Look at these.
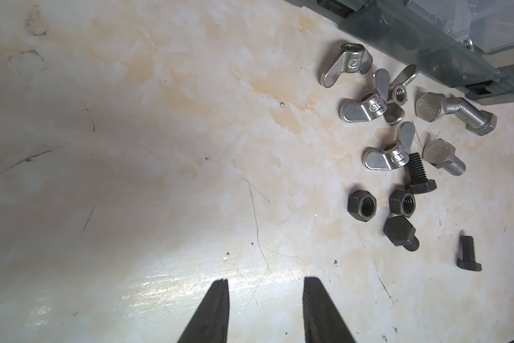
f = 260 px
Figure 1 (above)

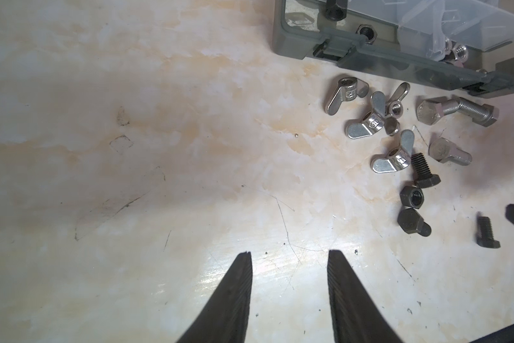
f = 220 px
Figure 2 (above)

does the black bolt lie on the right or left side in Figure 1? right
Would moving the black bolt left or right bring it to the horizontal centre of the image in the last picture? left
